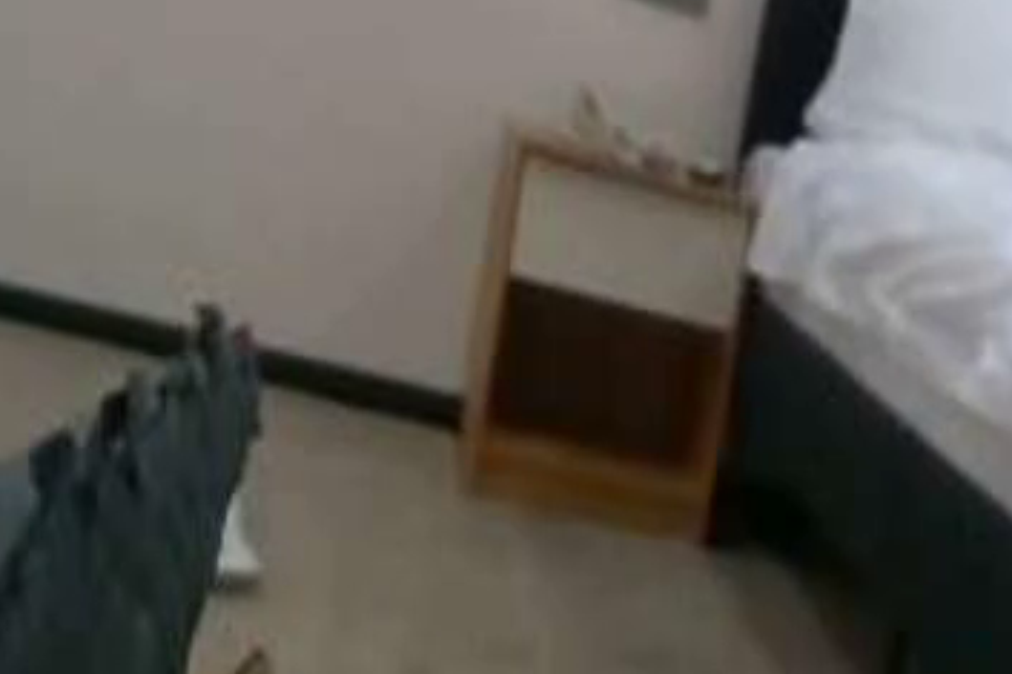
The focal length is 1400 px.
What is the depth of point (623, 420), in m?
2.32
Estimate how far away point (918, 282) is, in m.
1.62
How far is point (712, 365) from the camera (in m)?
2.31
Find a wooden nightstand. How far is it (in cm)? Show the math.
Pixel: (617, 268)
Endpoints: (475, 310), (733, 354)
Size in pixels = √((733 - 475)² + (354 - 310)²) = 262 px
Physical size ≈ 41.9 cm
Distance = focal length · physical size / size in pixels = 1400 · 41.9 / 262 = 223.9 cm
